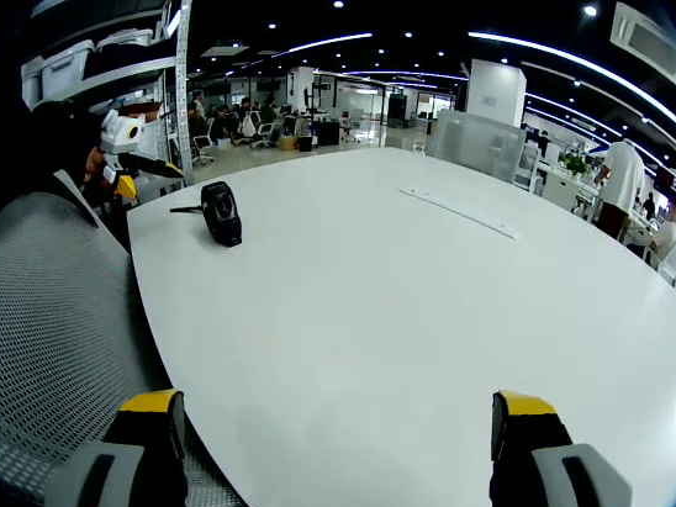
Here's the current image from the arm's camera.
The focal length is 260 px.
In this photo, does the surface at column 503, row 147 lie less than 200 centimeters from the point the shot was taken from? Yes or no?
Yes.
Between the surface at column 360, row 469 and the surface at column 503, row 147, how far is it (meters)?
In the real scene, the surface at column 503, row 147 and the surface at column 360, row 469 are separated by 1.223 meters, point to point.
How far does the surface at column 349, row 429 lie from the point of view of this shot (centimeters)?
The range from the camera to the surface at column 349, row 429 is 16.6 centimeters.
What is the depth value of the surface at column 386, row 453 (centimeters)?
In camera coordinates, the surface at column 386, row 453 has a depth of 14.8 centimeters.
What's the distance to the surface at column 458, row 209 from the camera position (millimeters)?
The surface at column 458, row 209 has a depth from the camera of 571 millimeters.
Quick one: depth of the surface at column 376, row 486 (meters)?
The estimated depth of the surface at column 376, row 486 from the camera is 0.125 meters.
